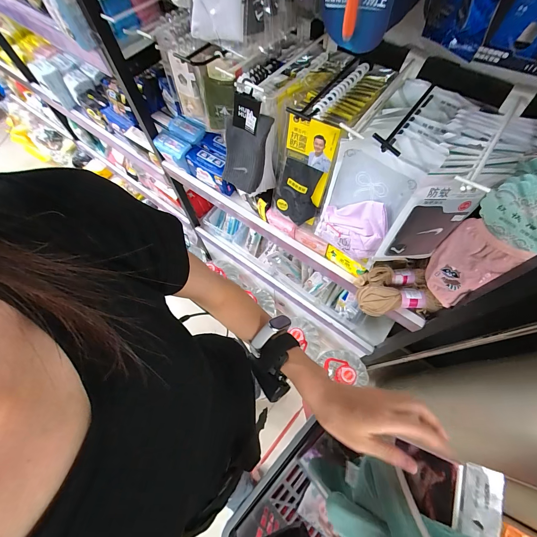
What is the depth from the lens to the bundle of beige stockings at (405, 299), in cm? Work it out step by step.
Opposite edges: (356, 300), (437, 300)
Real size across the view: about 18.3 cm
Apparent size = 437 - 356 = 81 px
Focal length: about 280 px
Distance = focal length * real size / apparent size = 280 * 18.3 / 81 = 63.3 cm
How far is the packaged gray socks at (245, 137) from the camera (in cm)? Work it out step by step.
Opposite edges: (255, 98), (236, 189)
Real size across the view: about 19.5 cm
Apparent size = sqrt((255 - 236)^2 + (189 - 98)^2) = 93 px
Distance = focal length * real size / apparent size = 280 * 19.5 / 93 = 58.7 cm
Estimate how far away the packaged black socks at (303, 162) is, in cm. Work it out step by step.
Opposite edges: (316, 120), (292, 221)
Real size across the view: about 20.8 cm
Apparent size = sqrt((316 - 292)^2 + (221 - 120)^2) = 104 px
Distance = focal length * real size / apparent size = 280 * 20.8 / 104 = 56.0 cm
